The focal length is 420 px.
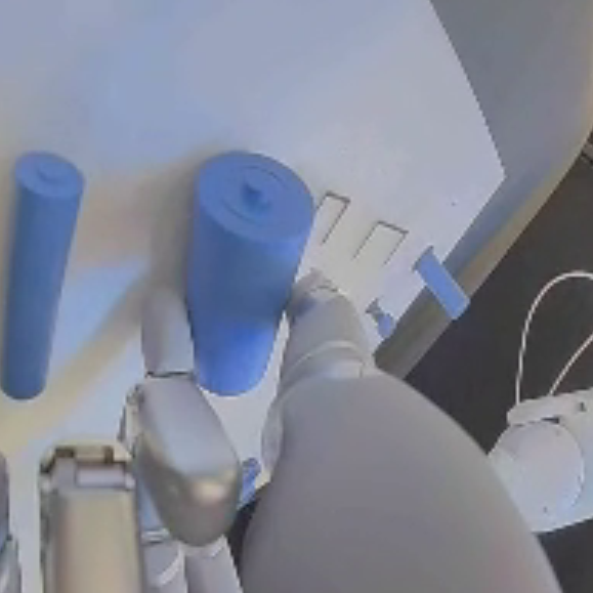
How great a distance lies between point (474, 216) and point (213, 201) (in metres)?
0.320

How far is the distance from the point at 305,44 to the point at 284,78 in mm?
10

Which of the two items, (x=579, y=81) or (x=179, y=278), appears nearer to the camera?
(x=179, y=278)

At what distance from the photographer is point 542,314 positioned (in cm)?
71.4

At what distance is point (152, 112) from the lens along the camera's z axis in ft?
0.303

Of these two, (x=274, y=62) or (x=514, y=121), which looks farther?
(x=514, y=121)

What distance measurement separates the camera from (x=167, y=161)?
0.341 ft

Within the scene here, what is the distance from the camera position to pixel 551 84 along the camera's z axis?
0.304 meters

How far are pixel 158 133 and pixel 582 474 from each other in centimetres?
43.8

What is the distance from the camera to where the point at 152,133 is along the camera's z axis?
9.6cm

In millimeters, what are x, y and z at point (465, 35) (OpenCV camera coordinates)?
(75, -96, 172)

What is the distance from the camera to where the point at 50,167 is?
75 millimetres

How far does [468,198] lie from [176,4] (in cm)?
28.2

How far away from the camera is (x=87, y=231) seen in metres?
0.097

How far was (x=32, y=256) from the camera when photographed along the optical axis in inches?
2.86

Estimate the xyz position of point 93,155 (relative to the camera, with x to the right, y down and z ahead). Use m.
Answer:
(-0.045, -0.027, 0.087)

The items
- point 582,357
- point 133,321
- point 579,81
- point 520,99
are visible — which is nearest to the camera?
point 133,321

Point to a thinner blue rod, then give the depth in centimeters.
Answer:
[41,271], 7.5 centimeters
